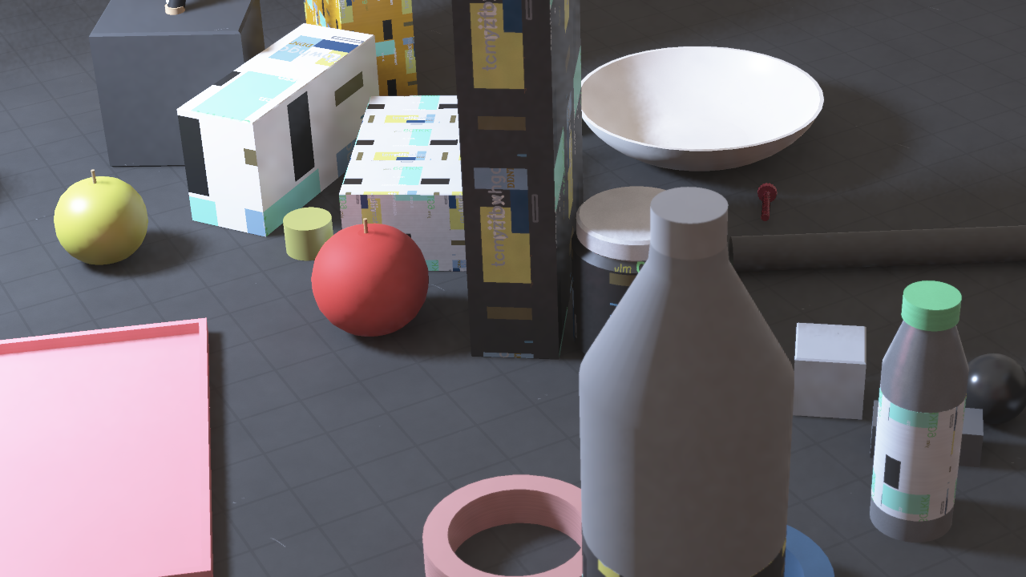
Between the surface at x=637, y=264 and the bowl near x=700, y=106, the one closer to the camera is the surface at x=637, y=264.
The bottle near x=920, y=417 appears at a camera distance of 968 millimeters.
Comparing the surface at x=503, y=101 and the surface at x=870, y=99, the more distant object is the surface at x=870, y=99.
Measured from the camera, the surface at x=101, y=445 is 1112 millimeters away.
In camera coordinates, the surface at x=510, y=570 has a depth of 1002 millimeters.
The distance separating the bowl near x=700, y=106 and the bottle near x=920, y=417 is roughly 570 millimeters.
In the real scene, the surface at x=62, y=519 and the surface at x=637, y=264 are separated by 376 millimeters, point to point.
